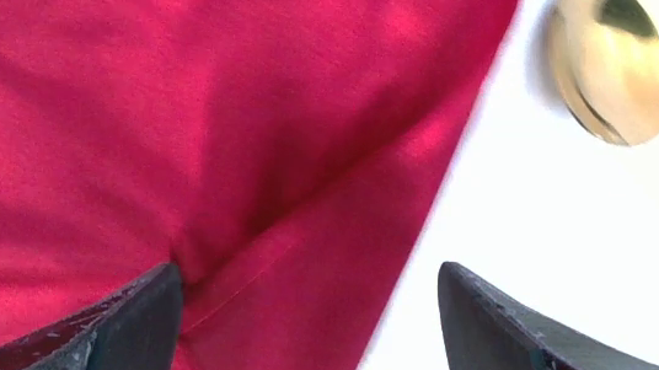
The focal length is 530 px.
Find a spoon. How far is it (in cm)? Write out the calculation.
Position in the image: (607, 52)
Edge pixels: (547, 51), (643, 10)
Size in the image = √((643 − 547)² + (51 − 10)²) = 104 px
Physical size ≈ 3.2 cm
Distance from the camera = focal length × physical size ÷ size in the image = 530 × 3.2 ÷ 104 = 16.3 cm
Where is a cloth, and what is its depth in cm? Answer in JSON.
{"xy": [126, 85], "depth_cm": 13.7}
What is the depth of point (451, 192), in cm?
16.6
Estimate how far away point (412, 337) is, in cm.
17.4
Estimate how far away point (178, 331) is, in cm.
14.3
